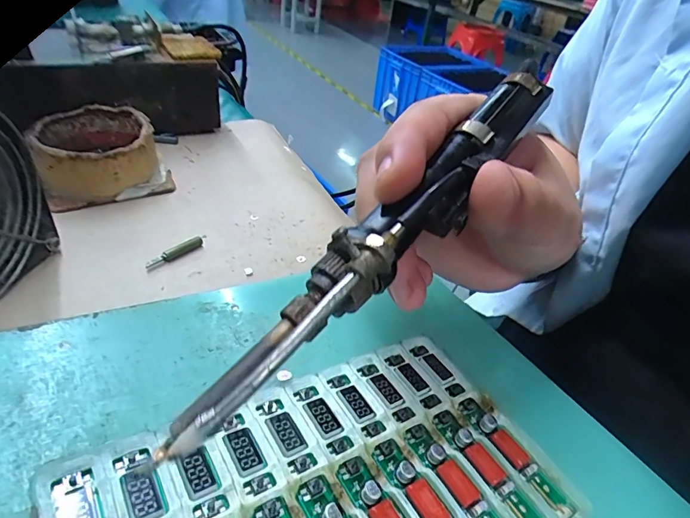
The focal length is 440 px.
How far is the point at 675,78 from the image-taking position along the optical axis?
8.11 inches

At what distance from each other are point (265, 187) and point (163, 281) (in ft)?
0.448

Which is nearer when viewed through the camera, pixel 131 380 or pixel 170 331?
pixel 131 380

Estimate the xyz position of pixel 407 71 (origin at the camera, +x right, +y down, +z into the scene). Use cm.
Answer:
(31.8, -95.4, 223.4)

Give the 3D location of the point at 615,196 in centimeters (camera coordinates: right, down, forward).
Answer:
(13.9, -3.2, 22.4)

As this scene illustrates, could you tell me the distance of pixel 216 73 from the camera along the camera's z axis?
426mm

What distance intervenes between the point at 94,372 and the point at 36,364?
19mm

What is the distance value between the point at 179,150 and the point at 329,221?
173 mm

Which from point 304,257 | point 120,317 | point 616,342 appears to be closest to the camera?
point 120,317

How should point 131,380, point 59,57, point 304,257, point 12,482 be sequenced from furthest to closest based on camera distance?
point 59,57, point 304,257, point 131,380, point 12,482

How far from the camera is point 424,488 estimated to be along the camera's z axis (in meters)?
0.159

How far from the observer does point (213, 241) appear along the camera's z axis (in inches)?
11.96

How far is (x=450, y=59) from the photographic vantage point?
8.054 feet

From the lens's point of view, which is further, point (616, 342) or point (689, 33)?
point (616, 342)

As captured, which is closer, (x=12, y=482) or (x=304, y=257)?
(x=12, y=482)

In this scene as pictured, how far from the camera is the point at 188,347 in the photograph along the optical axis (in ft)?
0.606

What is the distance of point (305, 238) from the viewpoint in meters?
0.320

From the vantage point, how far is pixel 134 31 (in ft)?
1.372

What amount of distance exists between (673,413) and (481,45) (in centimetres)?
272.3

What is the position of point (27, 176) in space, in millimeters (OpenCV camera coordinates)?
(-177, -46, 245)

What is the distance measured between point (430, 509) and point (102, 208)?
0.293 m

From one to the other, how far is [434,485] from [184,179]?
0.986 ft

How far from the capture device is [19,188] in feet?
0.786
